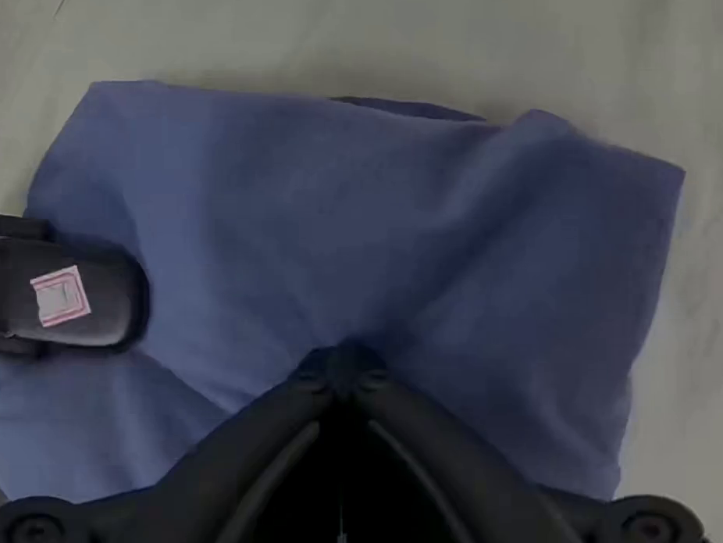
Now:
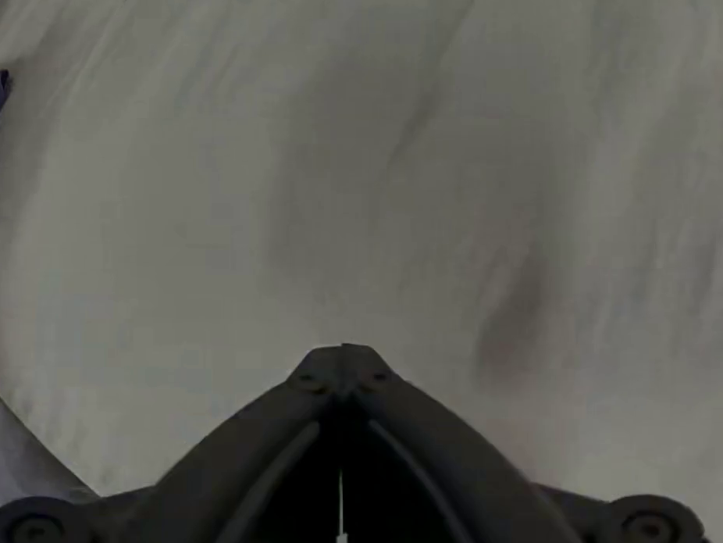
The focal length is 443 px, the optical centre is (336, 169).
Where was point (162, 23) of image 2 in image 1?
[89, 24]
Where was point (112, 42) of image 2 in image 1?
[48, 48]
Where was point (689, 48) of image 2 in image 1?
out of view
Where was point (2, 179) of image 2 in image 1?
out of view
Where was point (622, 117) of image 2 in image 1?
[502, 63]
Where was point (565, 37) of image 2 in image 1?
out of view
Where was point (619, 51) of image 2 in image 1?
out of view
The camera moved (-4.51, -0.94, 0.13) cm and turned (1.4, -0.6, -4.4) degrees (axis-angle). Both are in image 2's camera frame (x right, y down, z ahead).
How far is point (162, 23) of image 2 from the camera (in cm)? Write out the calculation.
Match in image 1: (89, 24)
Lens distortion: too large to triangulate
Estimated depth ≈ 26.8 cm
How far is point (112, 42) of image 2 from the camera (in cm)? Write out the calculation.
Match in image 1: (48, 48)
Lens distortion: too large to triangulate
Estimated depth ≈ 28.6 cm
